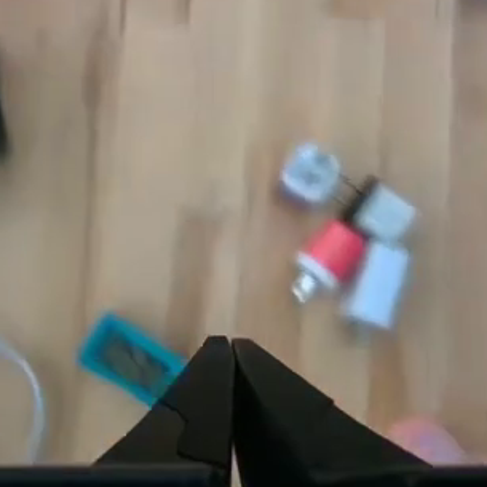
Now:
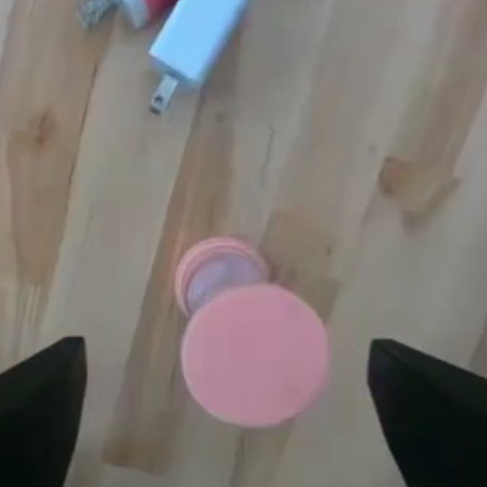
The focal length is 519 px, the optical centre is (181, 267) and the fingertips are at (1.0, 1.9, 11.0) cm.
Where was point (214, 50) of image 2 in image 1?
[392, 304]
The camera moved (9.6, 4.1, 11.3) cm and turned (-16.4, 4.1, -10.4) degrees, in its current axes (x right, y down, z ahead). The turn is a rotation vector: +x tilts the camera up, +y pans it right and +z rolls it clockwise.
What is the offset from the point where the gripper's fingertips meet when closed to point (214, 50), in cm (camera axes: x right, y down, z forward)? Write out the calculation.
Match in image 1: (392, 304)
Lens distortion: small
Without the rotation = (392, 304) rotated by (16.4, -4.1, 10.4) degrees = (355, 190)
Disparity in x = 355 - 214 = 141 px
Pixels from centre = 355 - 181 = 174 px
Depth = (focal length × move right - pixels from centre × move ahead) / disparity = (519 × 9.6 - 174 × 11.3) / 141 = (4982.4 - 1966.2) / 141 = 3016.2 / 141 = 21.4 cm
Right of the camera = (x - centre x) × depth / focal length = (214 - 181) × 21.4 / 519 = 1.4 cm
Down from the camera = (y - centre y) × depth / focal length = (50 - 267) × 21.4 / 519 = -8.9 cm
From the fingertips = (right, down, depth) - fingertips = (1.4, -8.9, 21.4) - (1.0, 1.9, 11.0) = (0.4, -10.8, 10.4) cm
If I closed now, would that point be between the fingertips? no
